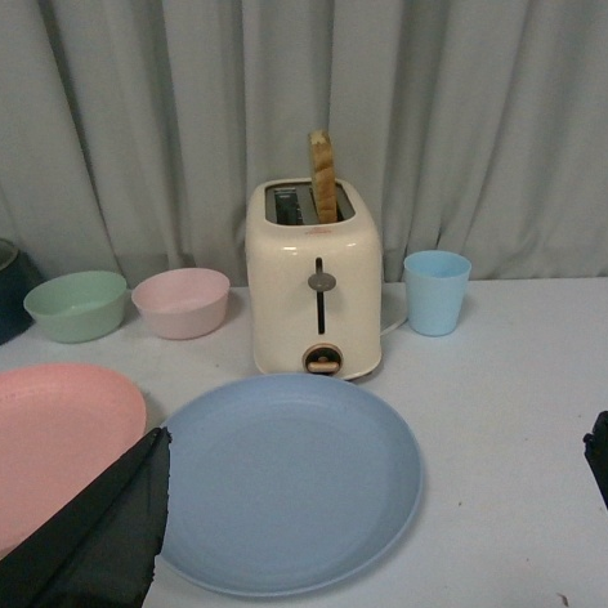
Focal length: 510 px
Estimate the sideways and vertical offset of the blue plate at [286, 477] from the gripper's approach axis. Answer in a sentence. Move the gripper 0.035 metres left and 0.261 metres down.
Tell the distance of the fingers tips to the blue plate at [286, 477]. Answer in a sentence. The gap is 0.348 metres.
